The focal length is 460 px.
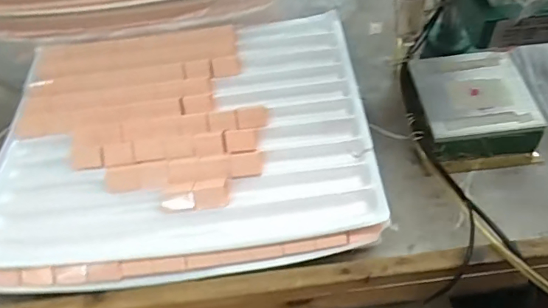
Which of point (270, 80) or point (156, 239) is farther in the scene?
point (270, 80)

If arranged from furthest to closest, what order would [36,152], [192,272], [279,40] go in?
1. [279,40]
2. [36,152]
3. [192,272]

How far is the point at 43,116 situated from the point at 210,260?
25.9cm

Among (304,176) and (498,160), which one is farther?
(498,160)

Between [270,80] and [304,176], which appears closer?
[304,176]

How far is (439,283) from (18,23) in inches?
22.79

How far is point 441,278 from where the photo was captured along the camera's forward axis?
0.44 m

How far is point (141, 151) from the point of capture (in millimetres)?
476

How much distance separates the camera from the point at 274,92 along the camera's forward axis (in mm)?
532

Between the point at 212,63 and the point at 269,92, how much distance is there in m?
0.08

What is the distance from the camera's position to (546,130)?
0.48m

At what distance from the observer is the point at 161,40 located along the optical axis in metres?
0.57

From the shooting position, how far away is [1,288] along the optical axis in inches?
17.37

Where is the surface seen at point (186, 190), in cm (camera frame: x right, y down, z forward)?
(-8.5, 3.6, 45.4)

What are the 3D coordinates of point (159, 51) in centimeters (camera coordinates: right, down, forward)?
(-13.9, -12.6, 56.6)

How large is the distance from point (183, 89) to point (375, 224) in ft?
0.87

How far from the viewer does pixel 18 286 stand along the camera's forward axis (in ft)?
1.45

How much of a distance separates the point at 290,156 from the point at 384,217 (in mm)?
116

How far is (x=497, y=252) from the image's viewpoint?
0.42m

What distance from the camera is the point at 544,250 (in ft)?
1.39

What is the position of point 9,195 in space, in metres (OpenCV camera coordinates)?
(-0.267, 0.041, 0.481)

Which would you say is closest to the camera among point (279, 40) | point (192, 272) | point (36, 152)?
point (192, 272)

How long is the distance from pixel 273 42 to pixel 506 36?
28.6 centimetres
